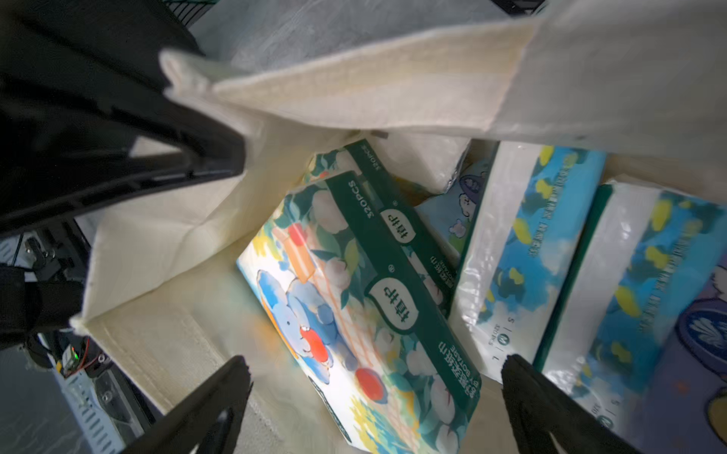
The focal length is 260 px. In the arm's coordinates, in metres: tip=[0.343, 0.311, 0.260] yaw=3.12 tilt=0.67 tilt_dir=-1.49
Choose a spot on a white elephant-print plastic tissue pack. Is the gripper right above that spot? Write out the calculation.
White elephant-print plastic tissue pack: pixel (345, 307)
Where the gripper would land: (376, 347)
Gap right in the picture ≈ -0.015 m
Gap up in the picture ≈ 0.018 m
Picture right, in the arm's axes = (cos(yaw), sin(yaw)) = (cos(3.12), sin(3.12)) = (-1.000, 0.022)
Picture up, in the arm's axes = (-sin(yaw), cos(yaw)) = (-0.022, -1.000)
Move = gap right · picture right + gap up · picture up = -0.015 · (-1.000, 0.022) + 0.018 · (-0.022, -1.000) = (0.015, -0.018) m
New position = tip + move = (0.343, 0.311) + (0.015, -0.018) = (0.358, 0.293) m
Distance to move = √(0.015² + (-0.018)²) = 0.023 m
Lined up (within 0.02 m)? 0.023 ≥ 0.02, so no
